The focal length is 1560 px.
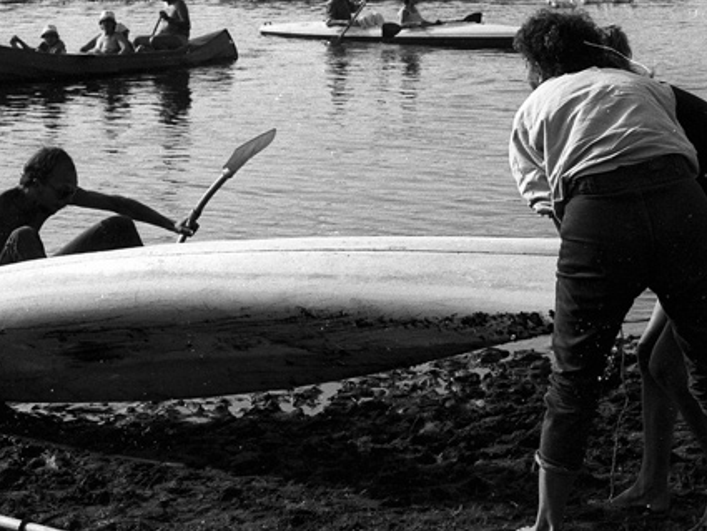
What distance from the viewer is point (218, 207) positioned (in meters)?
13.6

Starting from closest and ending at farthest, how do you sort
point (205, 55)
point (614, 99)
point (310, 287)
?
1. point (614, 99)
2. point (310, 287)
3. point (205, 55)

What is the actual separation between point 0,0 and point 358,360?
3115 centimetres

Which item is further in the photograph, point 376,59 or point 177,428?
point 376,59

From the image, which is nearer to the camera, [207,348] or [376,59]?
[207,348]

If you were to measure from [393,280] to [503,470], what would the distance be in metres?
1.35

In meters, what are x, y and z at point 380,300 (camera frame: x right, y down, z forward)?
(0.13, 0.16, 7.33)

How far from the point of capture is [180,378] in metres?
7.78

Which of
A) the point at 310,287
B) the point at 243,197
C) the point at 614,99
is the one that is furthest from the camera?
the point at 243,197

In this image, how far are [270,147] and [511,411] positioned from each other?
1003 centimetres

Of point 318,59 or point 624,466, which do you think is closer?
point 624,466

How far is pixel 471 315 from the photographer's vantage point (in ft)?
24.0

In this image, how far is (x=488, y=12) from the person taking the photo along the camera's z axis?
33.0 metres

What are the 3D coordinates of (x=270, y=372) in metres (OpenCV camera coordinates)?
(-0.41, 0.52, 7.65)

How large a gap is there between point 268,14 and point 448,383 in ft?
85.3

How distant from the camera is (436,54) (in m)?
25.3

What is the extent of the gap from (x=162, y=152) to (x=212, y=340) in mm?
9569

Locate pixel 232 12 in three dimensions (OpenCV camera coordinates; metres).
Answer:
(-2.62, -5.46, 33.73)

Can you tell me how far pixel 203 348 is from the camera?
759cm

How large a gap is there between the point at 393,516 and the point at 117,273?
2453mm

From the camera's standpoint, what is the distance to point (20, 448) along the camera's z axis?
23.5ft

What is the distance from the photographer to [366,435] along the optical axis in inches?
278

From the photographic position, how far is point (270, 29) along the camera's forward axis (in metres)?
27.9
